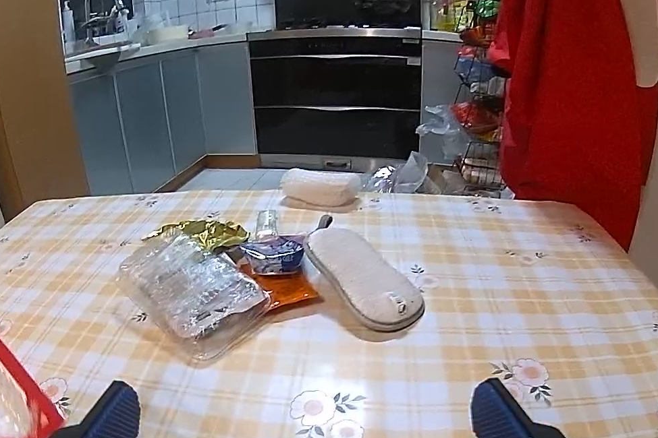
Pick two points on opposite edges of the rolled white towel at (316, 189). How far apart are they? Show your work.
Physical span ≈ 13.5 cm
Opposite edges: (280, 187), (359, 193)
Span in the image = √((359 − 280)² + (193 − 187)²) = 79 px
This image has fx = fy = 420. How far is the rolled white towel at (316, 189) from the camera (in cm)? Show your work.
Distance = focal length × physical span / span in the image = 420 × 13.5 / 79 = 71.8 cm
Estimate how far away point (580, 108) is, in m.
0.561
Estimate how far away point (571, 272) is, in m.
0.496
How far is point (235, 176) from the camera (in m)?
2.275
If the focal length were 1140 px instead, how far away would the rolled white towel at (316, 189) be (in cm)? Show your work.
Distance = focal length × physical span / span in the image = 1140 × 13.5 / 79 = 194.8 cm
